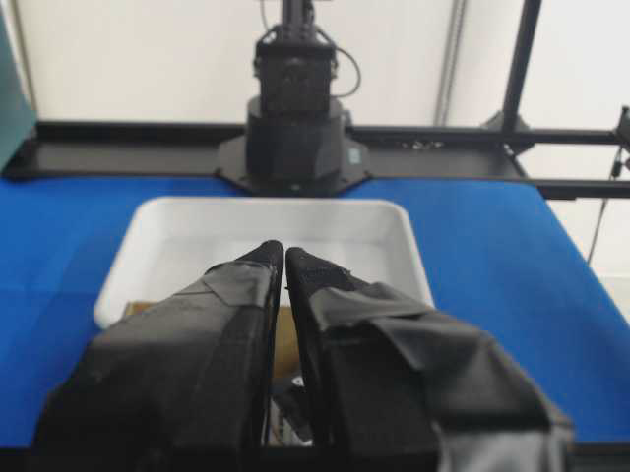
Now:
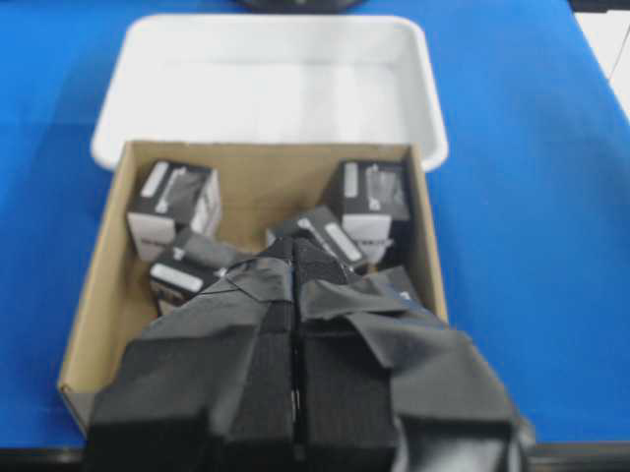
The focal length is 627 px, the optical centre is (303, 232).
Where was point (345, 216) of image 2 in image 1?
hidden
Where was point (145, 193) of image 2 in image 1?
hidden
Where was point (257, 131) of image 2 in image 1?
hidden
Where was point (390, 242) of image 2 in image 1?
hidden
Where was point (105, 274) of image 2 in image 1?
hidden
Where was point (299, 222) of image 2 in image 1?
[294, 379]
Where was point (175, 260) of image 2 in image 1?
hidden
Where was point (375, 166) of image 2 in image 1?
hidden
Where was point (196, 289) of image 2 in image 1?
hidden
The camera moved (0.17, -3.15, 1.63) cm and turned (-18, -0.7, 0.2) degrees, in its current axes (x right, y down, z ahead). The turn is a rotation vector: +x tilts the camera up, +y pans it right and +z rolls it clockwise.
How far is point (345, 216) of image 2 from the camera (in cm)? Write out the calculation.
Same point in image 1: hidden, so can't triangulate
Estimated depth ~ 44.9 cm
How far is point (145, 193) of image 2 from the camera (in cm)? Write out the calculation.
Same point in image 1: hidden, so can't triangulate
Estimated depth ~ 46.3 cm
